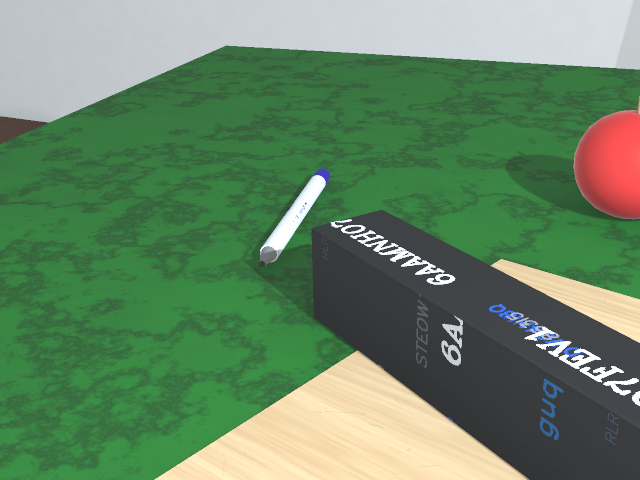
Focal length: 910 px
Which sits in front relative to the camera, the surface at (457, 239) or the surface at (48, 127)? The surface at (457, 239) is closer to the camera.
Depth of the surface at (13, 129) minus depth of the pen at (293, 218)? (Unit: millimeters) 2910 mm farther.
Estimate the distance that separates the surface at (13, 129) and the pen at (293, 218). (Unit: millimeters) That's roughly 3154 mm.
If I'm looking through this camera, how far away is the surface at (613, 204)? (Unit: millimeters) Maybe 522 mm.
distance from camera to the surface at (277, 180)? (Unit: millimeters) 618 mm.
